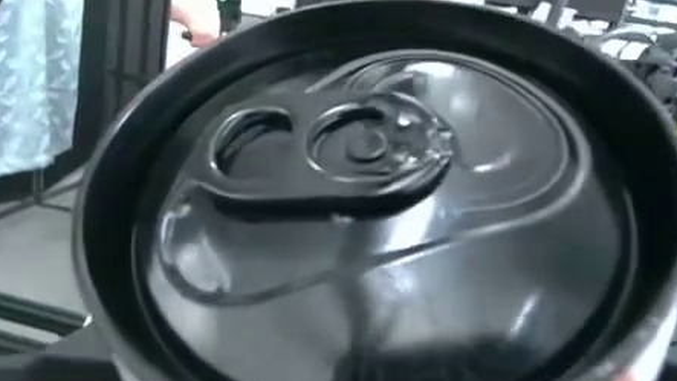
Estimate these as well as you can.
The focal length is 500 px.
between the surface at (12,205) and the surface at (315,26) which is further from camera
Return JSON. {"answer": "surface at (12,205)"}
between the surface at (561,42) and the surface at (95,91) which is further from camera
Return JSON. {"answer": "surface at (95,91)"}
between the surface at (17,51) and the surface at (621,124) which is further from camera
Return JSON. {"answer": "surface at (17,51)"}
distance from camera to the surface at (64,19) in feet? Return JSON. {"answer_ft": 9.4}
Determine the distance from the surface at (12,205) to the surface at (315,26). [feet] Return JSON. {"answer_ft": 11.1}
